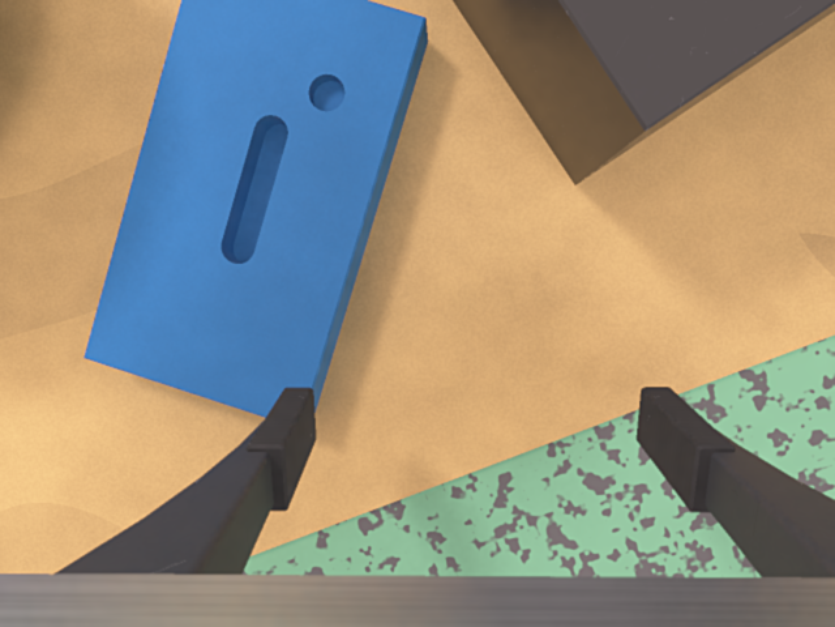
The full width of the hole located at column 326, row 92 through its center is 0.009m.
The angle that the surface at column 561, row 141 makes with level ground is 90 degrees.
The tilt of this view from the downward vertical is 5 degrees.
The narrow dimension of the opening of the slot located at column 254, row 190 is 0.009m.
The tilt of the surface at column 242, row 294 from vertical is 90 degrees.
